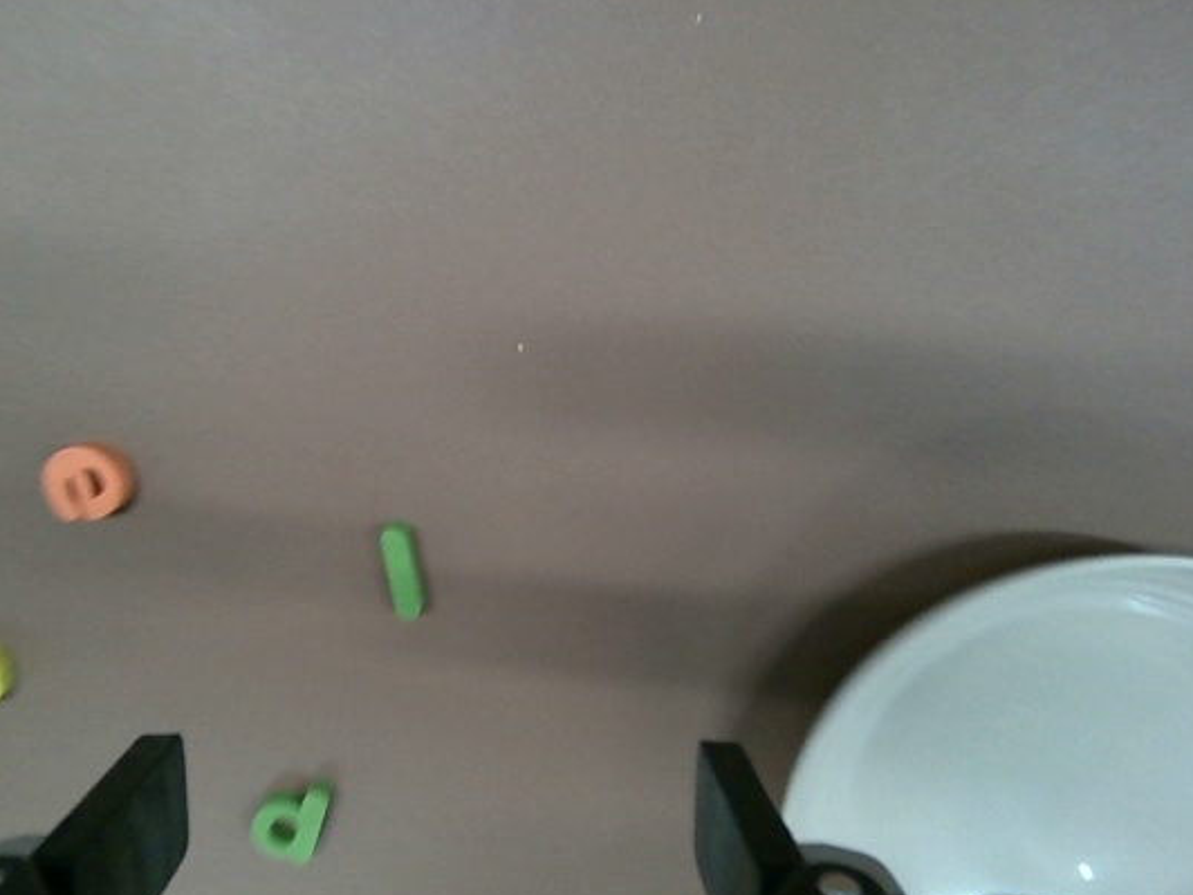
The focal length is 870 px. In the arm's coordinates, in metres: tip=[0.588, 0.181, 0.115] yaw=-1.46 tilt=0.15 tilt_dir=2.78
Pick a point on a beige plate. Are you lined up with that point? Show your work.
Beige plate: pixel (1041, 732)
Spot straight below the gripper: (493, 534)
Gap right in the picture: about 0.182 m
Gap up in the picture: about -0.067 m
Picture right, in the arm's axes = (cos(yaw), sin(yaw)) = (cos(-1.46), sin(-1.46)) = (0.111, -0.994)
Picture up, in the arm's axes = (-sin(yaw), cos(yaw)) = (0.994, 0.111)
Move = gap right * picture right + gap up * picture up = 0.182 * (0.111, -0.994) + (-0.067) * (0.994, 0.111) = (-0.046, -0.188) m
Goal = tip + move = (0.588, 0.181) + (-0.046, -0.188) = (0.542, -0.007) m
Distance to move = sqrt((-0.046)^2 + (-0.188)^2) = 0.194 m
Lined up (within 0.02 m)? 0.194 >= 0.02, so no
